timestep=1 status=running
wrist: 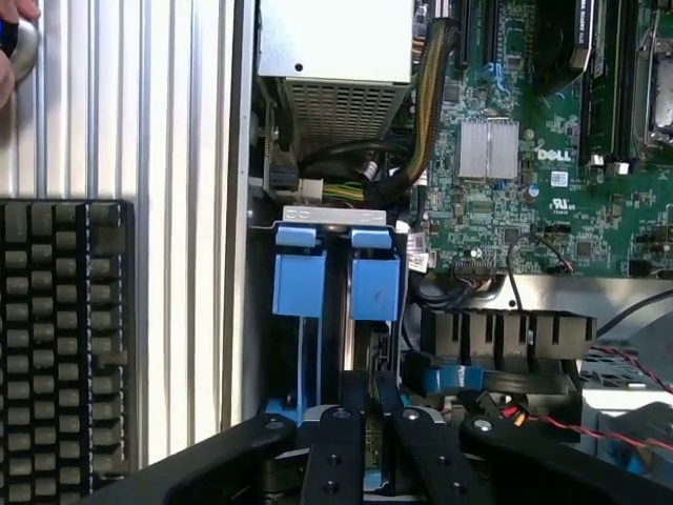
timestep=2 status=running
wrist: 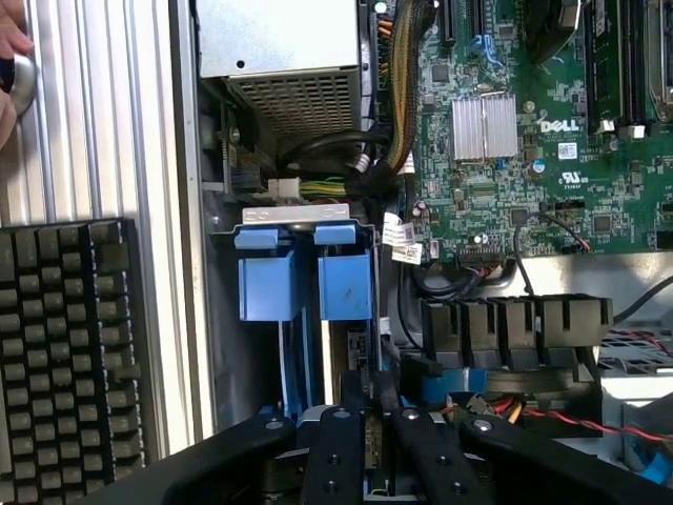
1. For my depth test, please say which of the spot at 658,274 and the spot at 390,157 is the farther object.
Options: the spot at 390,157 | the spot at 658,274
the spot at 658,274
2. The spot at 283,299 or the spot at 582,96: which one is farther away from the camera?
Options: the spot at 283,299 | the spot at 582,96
the spot at 582,96
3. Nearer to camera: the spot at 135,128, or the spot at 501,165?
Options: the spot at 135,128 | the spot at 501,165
the spot at 501,165
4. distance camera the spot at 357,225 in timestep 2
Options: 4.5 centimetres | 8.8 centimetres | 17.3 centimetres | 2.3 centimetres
17.3 centimetres
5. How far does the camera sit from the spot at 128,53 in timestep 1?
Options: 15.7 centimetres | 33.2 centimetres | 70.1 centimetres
33.2 centimetres
